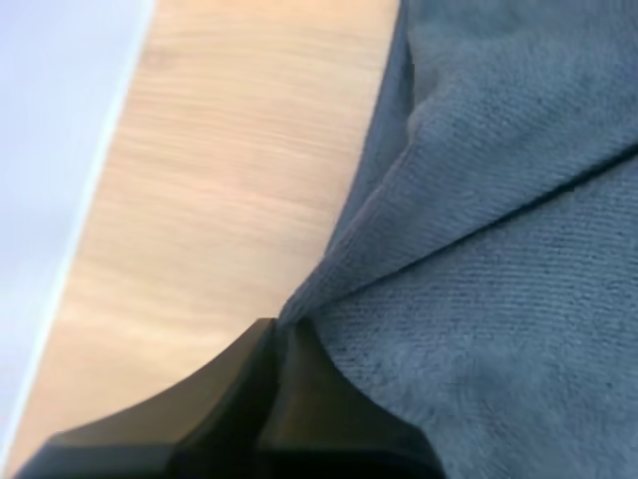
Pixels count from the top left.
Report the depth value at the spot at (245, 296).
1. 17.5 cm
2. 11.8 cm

1. 17.5 cm

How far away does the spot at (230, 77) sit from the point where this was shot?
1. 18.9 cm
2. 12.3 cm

1. 18.9 cm

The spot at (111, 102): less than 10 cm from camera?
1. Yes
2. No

2. No

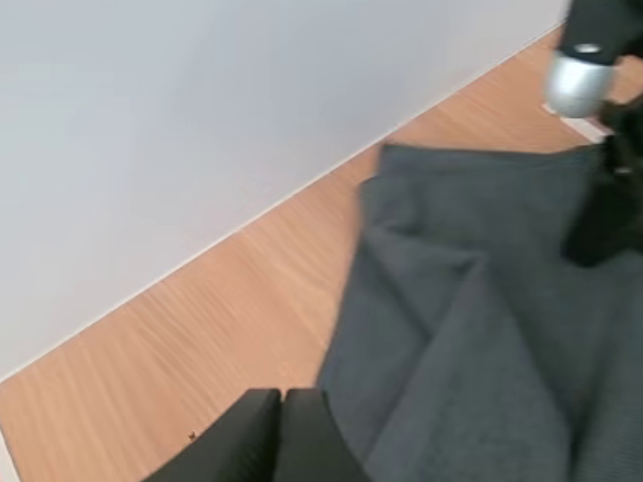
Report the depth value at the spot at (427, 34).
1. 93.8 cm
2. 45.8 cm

2. 45.8 cm

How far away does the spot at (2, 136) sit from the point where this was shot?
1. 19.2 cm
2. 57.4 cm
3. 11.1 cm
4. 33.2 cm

4. 33.2 cm

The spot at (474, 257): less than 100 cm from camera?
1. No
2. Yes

2. Yes

